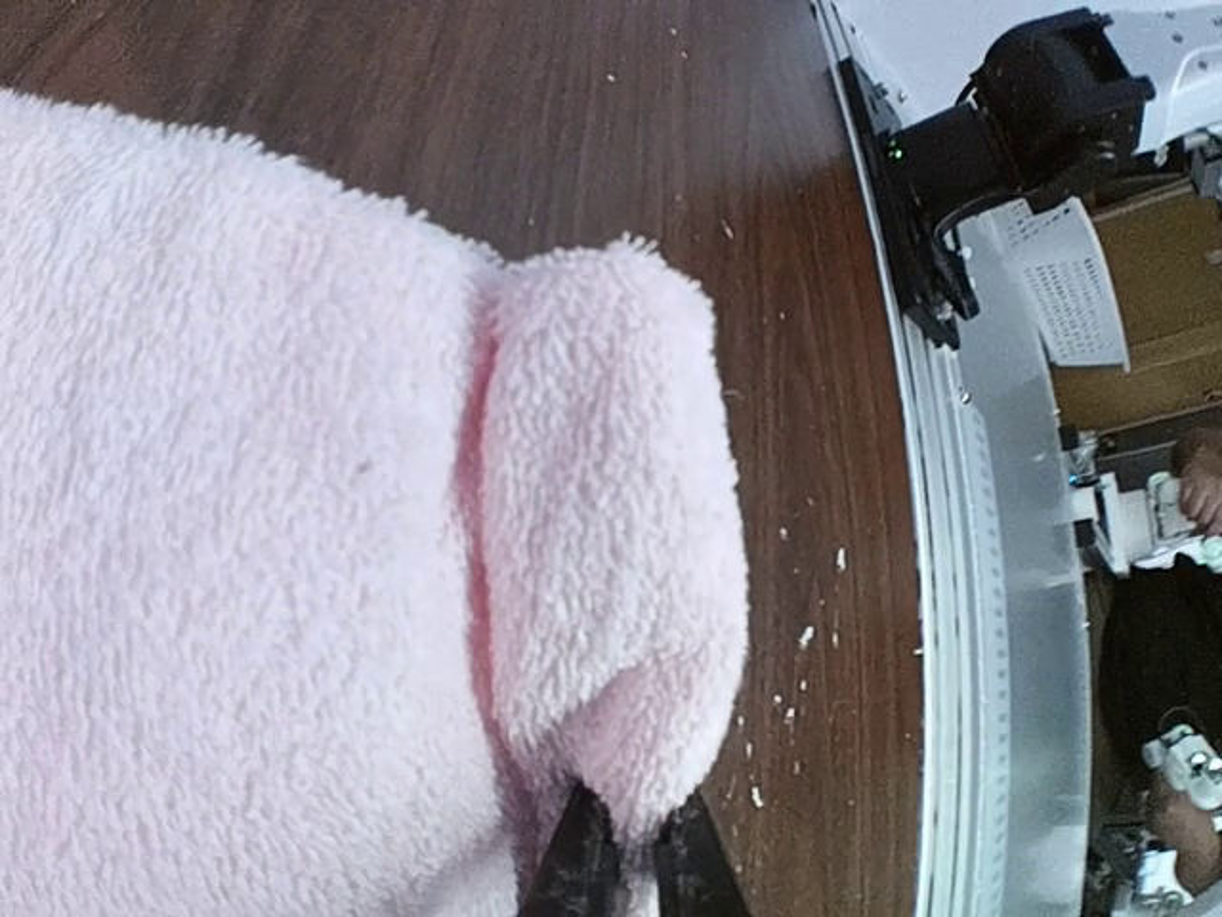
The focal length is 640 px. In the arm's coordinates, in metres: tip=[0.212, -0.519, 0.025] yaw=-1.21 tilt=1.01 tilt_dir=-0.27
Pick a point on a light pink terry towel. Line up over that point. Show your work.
Light pink terry towel: at (371, 533)
Going straight down, the gripper lands at: (568, 796)
Offset right in the image ~ -0.047 m
Offset up in the image ~ 0.036 m
Image right, in the arm's axes = (cos(yaw), sin(yaw)) = (cos(-1.21), sin(-1.21)) = (0.353, -0.936)
Image up, in the arm's axes = (-sin(yaw), cos(yaw)) = (0.936, 0.353)
Move = offset right * image right + offset up * image up = -0.047 * (0.353, -0.936) + 0.036 * (0.936, 0.353) = (0.017, 0.057) m
Target = tip + move = (0.212, -0.519) + (0.017, 0.057) = (0.229, -0.462) m
Distance to move = sqrt(0.017**2 + 0.057**2) = 0.059 m
Lined up already (within 0.02 m)? 0.059 >= 0.02, so no
